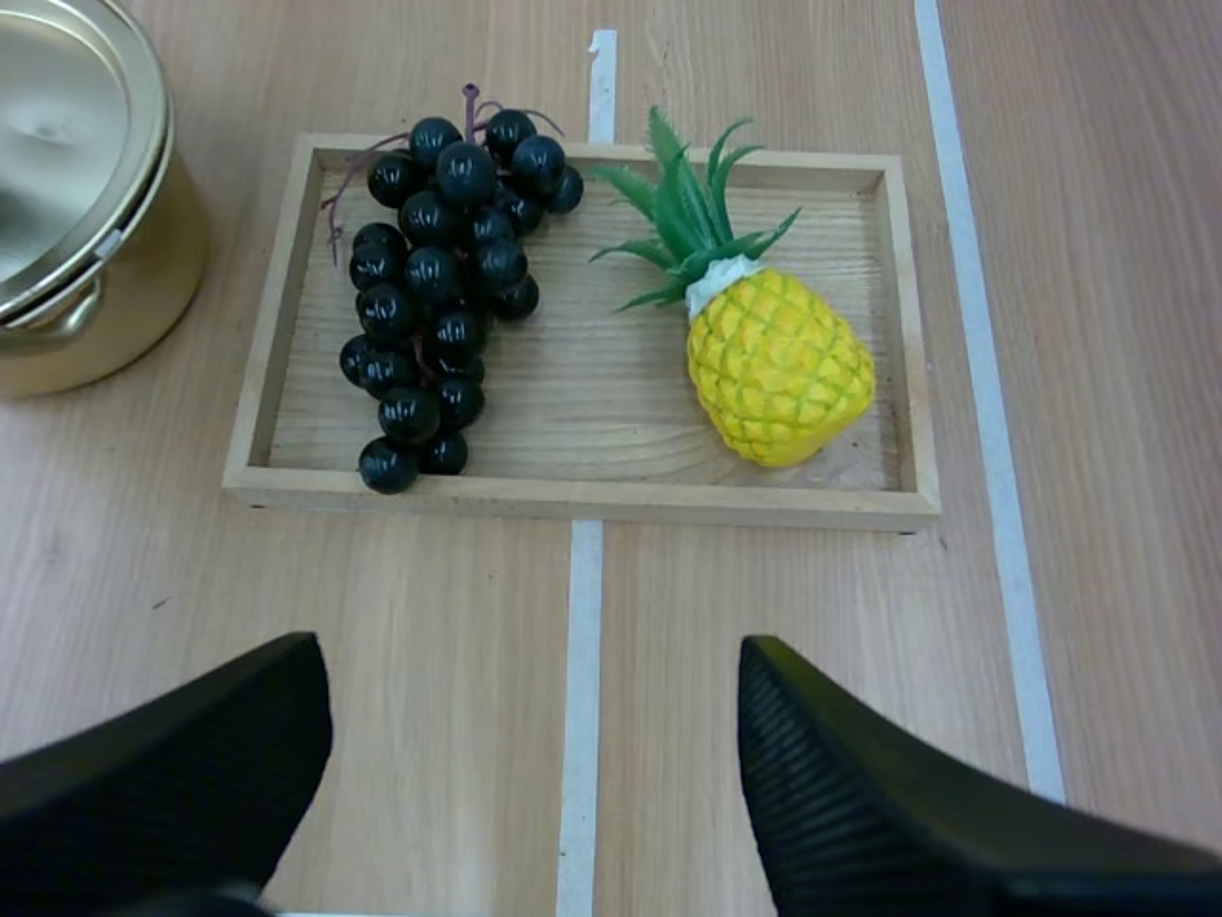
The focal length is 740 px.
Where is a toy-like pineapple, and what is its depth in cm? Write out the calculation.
Location: (783, 371)
Edge pixels: (661, 177), (828, 442)
Apparent size = sqrt((828 - 661)^2 + (442 - 177)^2) = 313 px
Real size: about 10.8 cm
Distance = focal length * real size / apparent size = 740 * 10.8 / 313 = 25.5 cm
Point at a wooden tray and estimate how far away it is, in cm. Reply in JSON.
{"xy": [592, 430], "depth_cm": 29.4}
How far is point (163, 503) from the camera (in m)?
0.290
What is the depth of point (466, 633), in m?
0.276
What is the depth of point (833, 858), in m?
0.076
